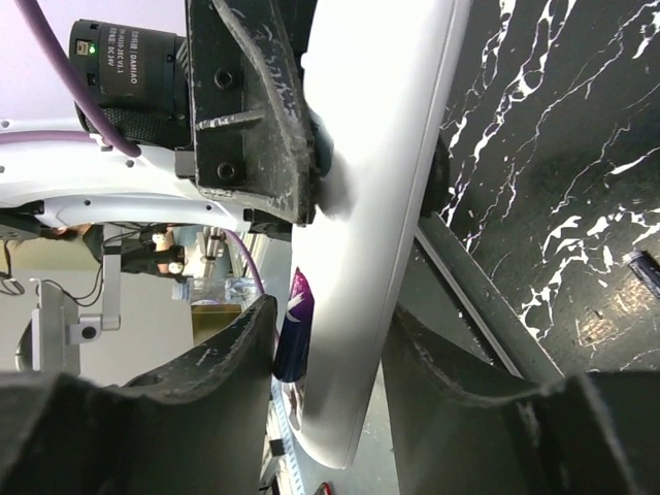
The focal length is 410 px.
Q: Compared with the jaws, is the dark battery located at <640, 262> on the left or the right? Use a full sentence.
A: In this image, the dark battery located at <640, 262> sits on the gripper's right.
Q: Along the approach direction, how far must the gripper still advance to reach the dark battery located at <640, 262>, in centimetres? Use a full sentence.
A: Along the gripper's pointing direction, the dark battery located at <640, 262> lies ahead of the fingertips by 6.0 cm.
